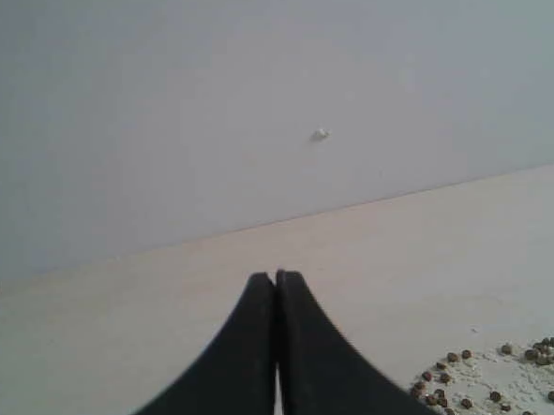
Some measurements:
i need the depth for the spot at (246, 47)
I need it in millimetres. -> Depth: 603 mm.
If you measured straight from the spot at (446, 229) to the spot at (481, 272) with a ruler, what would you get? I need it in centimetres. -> 10.2 cm or so.
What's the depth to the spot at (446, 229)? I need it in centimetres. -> Maybe 60.4 cm.
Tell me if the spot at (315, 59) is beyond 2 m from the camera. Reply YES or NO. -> NO
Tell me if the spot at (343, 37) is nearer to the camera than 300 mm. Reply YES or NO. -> NO
